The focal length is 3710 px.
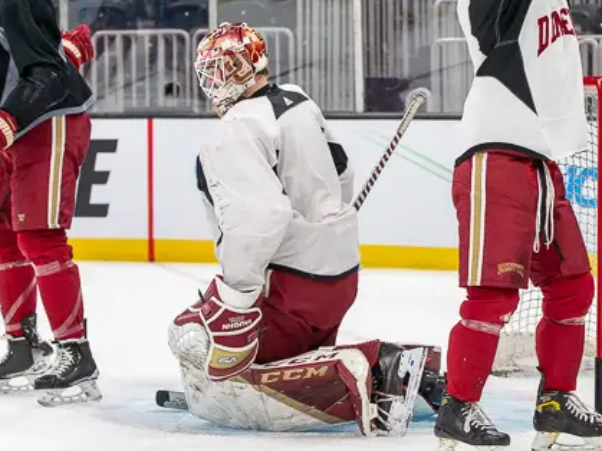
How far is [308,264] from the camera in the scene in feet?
31.1

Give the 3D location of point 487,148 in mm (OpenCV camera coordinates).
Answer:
(453, -186, 8974)

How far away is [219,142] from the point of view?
29.9 ft

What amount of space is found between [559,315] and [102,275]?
373 inches

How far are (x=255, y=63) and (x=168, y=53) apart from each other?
36.8ft

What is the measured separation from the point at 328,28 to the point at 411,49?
63 centimetres

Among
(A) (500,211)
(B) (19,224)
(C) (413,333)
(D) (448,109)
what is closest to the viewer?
(A) (500,211)

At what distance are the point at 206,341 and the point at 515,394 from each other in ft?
5.99

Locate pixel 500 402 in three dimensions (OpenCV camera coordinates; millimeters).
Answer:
(591, 525, 10965)

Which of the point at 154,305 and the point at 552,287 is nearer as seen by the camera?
the point at 552,287

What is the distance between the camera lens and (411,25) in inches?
779

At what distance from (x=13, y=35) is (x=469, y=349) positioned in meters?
2.38

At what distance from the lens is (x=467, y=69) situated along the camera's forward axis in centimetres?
1937

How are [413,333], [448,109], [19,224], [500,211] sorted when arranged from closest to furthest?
[500,211] → [19,224] → [413,333] → [448,109]

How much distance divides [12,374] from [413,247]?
7.86m

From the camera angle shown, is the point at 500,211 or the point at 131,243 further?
the point at 131,243

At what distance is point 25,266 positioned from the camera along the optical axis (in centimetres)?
1140

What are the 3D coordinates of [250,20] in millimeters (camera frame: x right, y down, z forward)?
(-278, -1132, 20500)

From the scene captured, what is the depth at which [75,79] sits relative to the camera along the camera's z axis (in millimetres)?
11126

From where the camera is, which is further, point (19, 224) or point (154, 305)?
point (154, 305)

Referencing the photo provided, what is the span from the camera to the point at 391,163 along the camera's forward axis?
1929 cm

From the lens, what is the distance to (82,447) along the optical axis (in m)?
9.59

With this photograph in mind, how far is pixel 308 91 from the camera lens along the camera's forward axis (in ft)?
65.6
